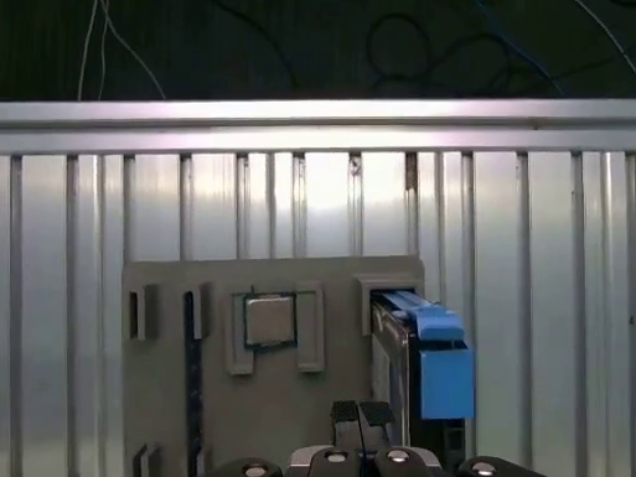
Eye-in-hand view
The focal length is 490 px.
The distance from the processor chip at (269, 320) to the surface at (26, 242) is 18 centimetres.
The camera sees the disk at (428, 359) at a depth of 19 centimetres.
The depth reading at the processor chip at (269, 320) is 33 centimetres.
